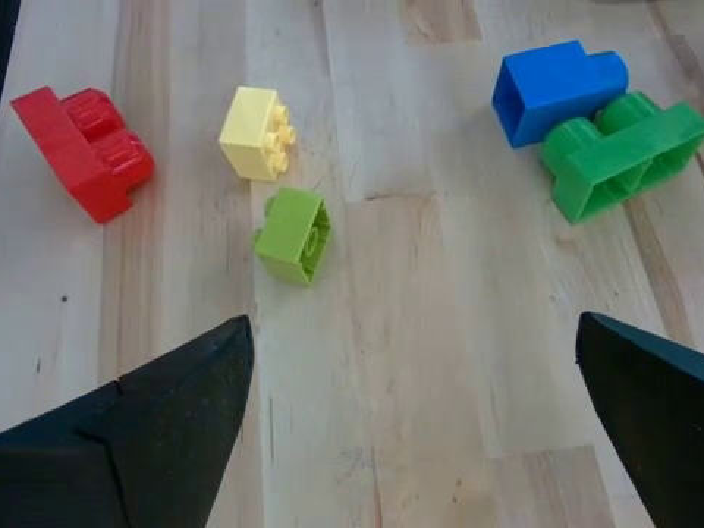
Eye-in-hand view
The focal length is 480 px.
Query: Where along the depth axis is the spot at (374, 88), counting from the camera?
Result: Somewhere near 258 mm.
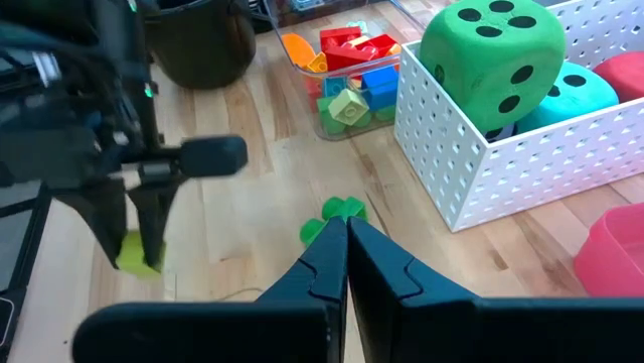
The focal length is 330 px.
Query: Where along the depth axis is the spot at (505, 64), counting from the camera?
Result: Somewhere near 222 mm.
